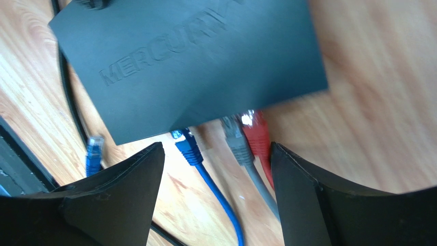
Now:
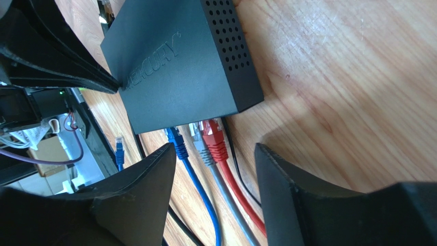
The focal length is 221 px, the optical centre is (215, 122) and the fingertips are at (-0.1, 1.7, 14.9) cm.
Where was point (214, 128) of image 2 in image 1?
[260, 119]
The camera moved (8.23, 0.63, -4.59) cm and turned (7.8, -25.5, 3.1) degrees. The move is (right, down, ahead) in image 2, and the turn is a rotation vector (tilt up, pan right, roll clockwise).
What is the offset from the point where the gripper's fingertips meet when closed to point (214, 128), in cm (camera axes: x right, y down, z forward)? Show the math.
Match in image 1: (260, 119)
Lens distortion: small
With the camera's turn undone = (260, 119) rotated by (-7.8, 25.5, -3.1) degrees = (383, 146)
Shift in x = 383 - 214 = 169 px
Pixels from centre = 383 - 215 = 168 px
Depth = (focal length * move right - pixels from centre * move ahead) / shift = (221 * 8.23 - 168 * (-4.59)) / 169 = (1818.83 - (-771.12)) / 169 = 2589.95 / 169 = 15.3 cm
Right of the camera = (x - centre x) * depth / focal length = (214 - 215) * 15.3 / 221 = -0.1 cm
Down from the camera = (y - centre y) * depth / focal length = (128 - 122) * 15.3 / 221 = 0.4 cm
Offset = (right, down, depth) - fingertips = (-0.1, 0.4, 15.3) - (-0.1, 1.7, 14.9) = (0.0, -1.3, 0.4) cm
Would the fingertips close on that exact spot? maybe
